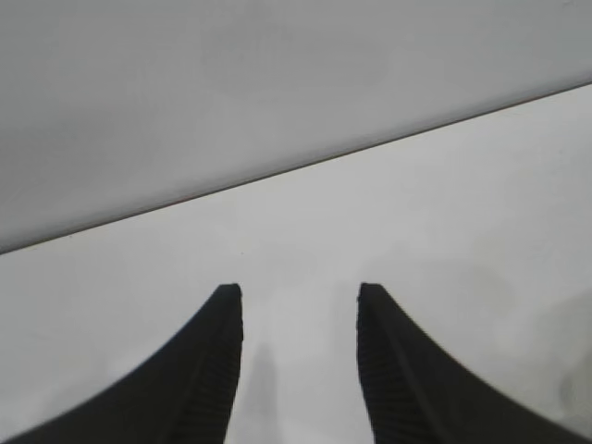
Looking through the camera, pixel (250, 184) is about 321 millimetres away.
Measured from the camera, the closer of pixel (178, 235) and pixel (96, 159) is pixel (96, 159).
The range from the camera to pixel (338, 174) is 336 millimetres.
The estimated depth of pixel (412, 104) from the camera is 339 millimetres.
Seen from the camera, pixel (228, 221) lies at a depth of 306 millimetres.
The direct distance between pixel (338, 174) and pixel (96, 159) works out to 157 millimetres.
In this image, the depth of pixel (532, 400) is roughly 277 millimetres.
